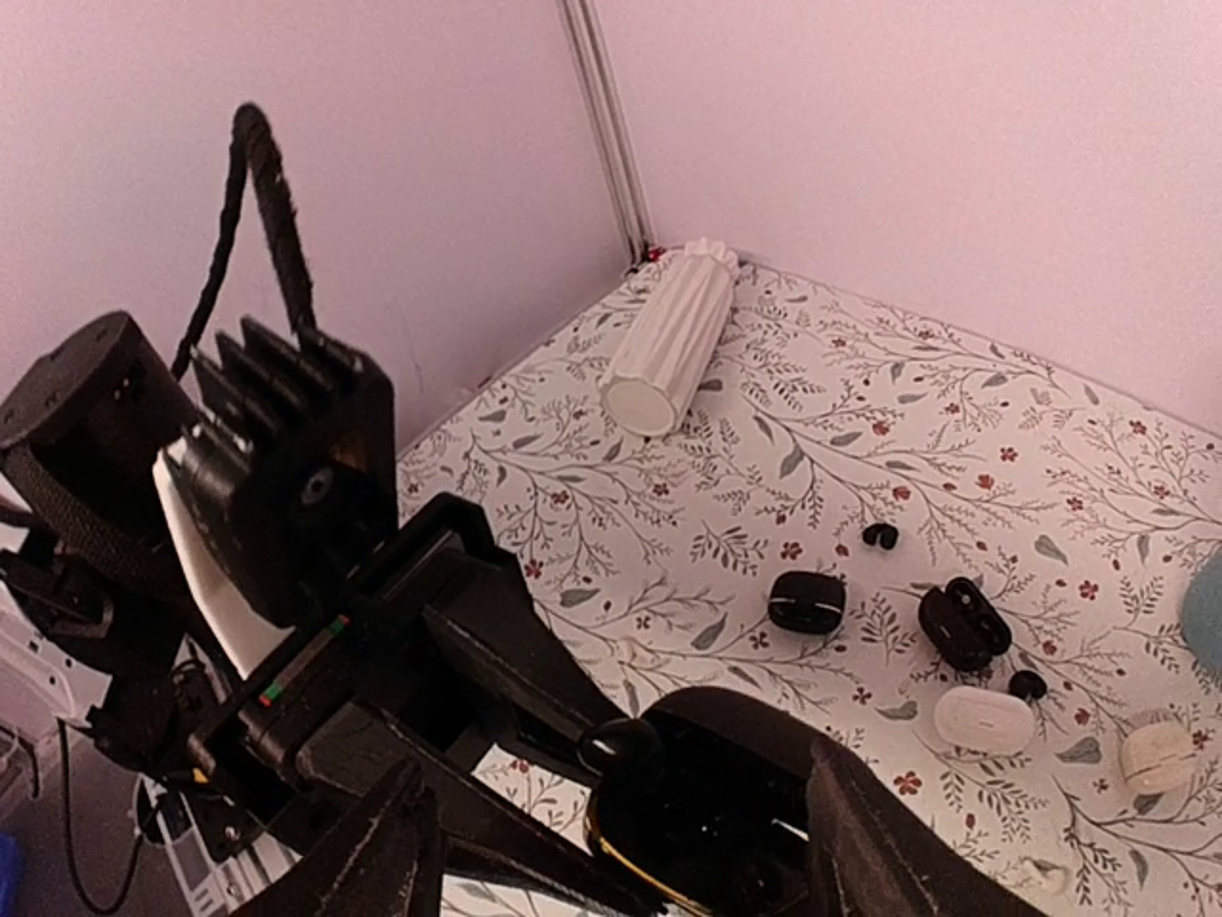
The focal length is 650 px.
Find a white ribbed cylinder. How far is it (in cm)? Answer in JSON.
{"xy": [673, 341], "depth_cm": 57.6}
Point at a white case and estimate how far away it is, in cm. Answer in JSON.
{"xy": [986, 719], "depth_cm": 33.0}
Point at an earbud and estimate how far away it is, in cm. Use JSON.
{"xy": [621, 746], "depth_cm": 11.4}
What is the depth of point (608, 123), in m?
0.750
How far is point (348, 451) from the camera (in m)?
0.097
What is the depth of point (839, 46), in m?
0.494
